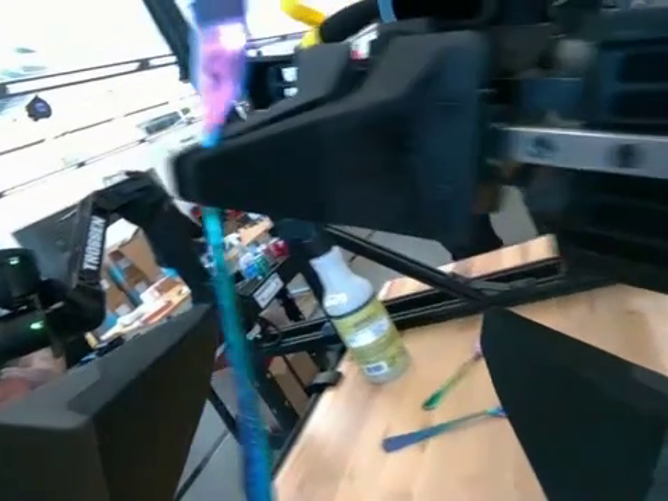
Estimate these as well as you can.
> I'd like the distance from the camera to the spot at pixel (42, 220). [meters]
3.87
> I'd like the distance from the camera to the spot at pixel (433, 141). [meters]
0.13
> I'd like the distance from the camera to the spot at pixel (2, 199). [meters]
3.72
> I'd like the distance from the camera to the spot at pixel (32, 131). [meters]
3.84
